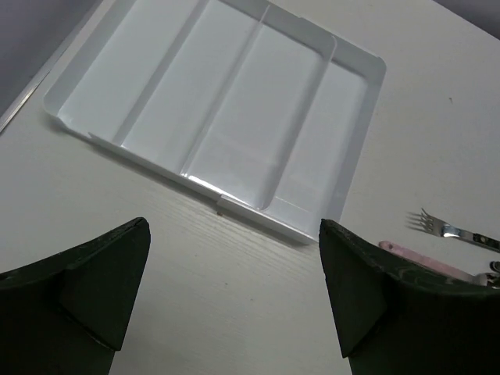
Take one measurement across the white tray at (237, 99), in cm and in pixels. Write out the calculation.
True size ≈ 36.6 cm
Edges: (94, 29), (357, 159)
Size in the image = √((357 - 94)² + (159 - 29)²) = 293 px
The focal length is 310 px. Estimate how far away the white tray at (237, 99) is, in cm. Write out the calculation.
Depth = focal length · true size / size in the image = 310 · 36.6 / 293 = 38.7 cm
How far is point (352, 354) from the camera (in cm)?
10.2
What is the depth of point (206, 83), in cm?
38.9
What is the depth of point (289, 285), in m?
0.360
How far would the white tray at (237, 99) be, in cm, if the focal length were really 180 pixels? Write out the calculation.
Depth = focal length · true size / size in the image = 180 · 36.6 / 293 = 22.5 cm
